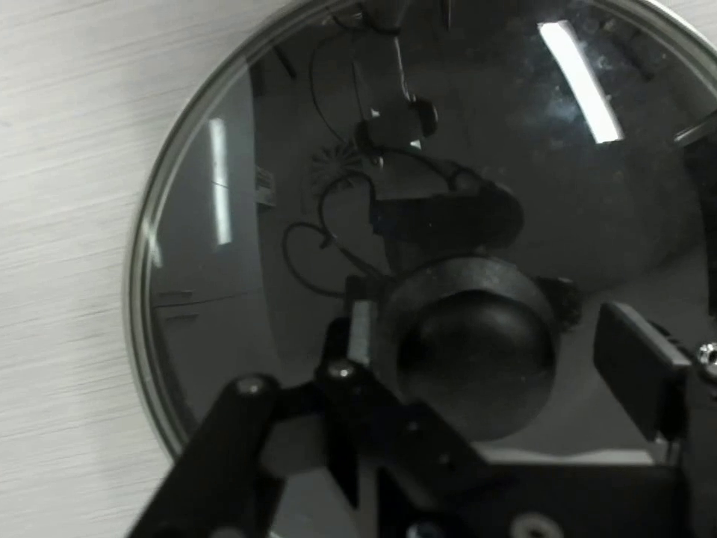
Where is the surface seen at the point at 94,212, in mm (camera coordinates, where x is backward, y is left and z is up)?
(-330, 154, 33)

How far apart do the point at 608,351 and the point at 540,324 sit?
2.4 cm

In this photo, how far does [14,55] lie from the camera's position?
1.037 ft

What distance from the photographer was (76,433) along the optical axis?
360 mm

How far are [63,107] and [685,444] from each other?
34.1 cm

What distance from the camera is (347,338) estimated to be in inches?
5.69

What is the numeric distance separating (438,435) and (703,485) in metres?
0.041

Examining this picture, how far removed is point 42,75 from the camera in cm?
31.7

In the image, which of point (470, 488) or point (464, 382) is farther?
point (464, 382)

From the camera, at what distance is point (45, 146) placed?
325mm

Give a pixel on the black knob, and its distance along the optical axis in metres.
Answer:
[477, 366], 0.156 metres

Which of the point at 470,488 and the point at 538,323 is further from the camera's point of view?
the point at 538,323

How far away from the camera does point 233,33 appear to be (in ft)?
0.993

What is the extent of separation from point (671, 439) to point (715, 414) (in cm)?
3.2

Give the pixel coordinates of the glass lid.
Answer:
(638,187)

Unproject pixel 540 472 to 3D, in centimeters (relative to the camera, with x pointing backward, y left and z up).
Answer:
(-9.3, -3.1, -3.5)

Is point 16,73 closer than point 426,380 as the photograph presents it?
No

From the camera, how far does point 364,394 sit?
0.112m

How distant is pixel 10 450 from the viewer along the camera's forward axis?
0.367 m
